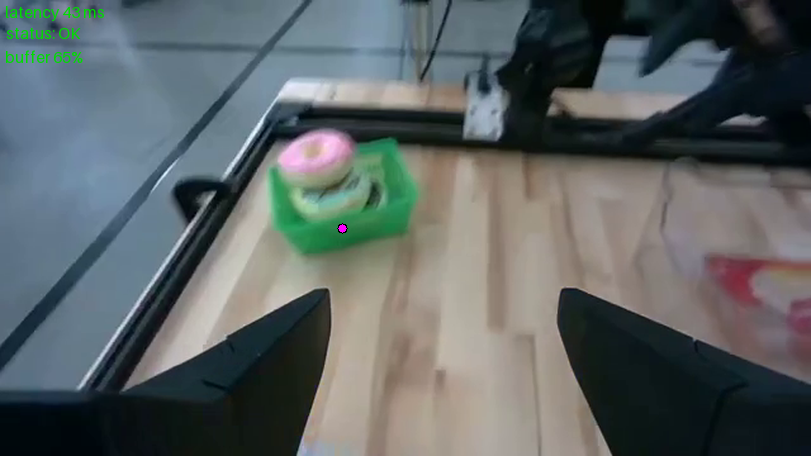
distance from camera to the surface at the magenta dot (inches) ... 17
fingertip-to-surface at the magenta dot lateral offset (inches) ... left: 3
